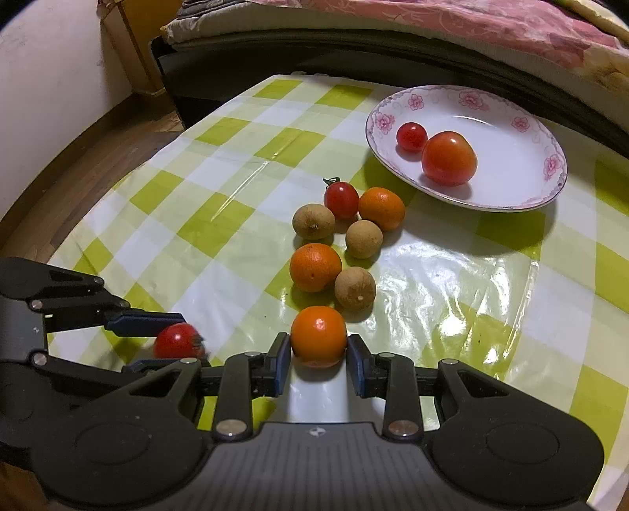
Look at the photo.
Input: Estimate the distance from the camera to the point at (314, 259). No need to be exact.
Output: Roughly 7 inches.
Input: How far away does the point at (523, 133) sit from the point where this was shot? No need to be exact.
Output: Roughly 8 inches.
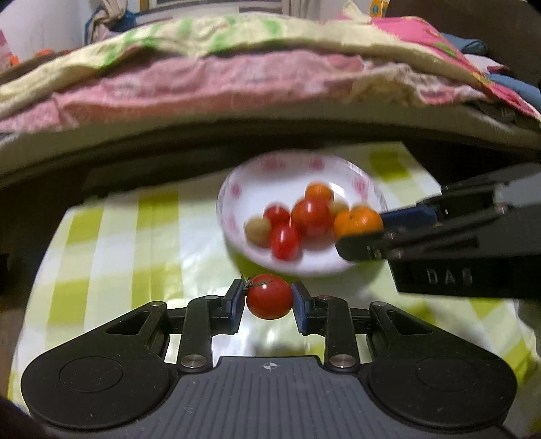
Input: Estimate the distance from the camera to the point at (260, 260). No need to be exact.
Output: Roughly 8 inches.
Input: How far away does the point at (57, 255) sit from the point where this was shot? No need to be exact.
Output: Roughly 9 inches.
